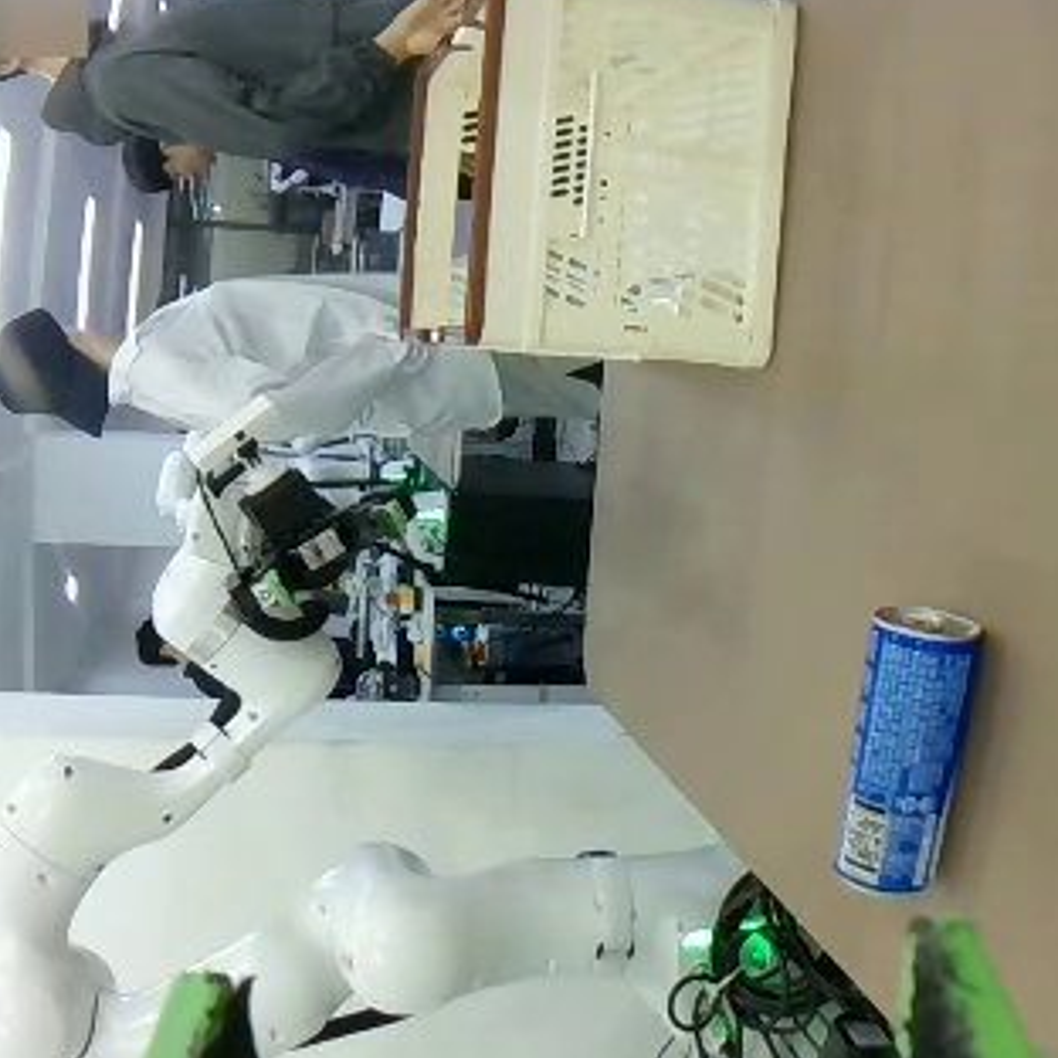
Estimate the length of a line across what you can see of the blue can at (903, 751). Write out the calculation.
Real size ≈ 5.2 cm
Opposite edges: (854, 742), (960, 762)
Size in the image = sqrt((960 - 854)^2 + (762 - 742)^2) = 108 px
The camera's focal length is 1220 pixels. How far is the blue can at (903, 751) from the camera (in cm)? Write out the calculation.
Distance = focal length * real size / size in the image = 1220 * 5.2 / 108 = 58.7 cm
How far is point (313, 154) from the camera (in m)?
1.816
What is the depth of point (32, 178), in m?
4.875
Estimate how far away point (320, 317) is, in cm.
191.0
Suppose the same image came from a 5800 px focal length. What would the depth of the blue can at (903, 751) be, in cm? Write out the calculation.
Distance = focal length * real size / size in the image = 5800 * 5.2 / 108 = 279.3 cm
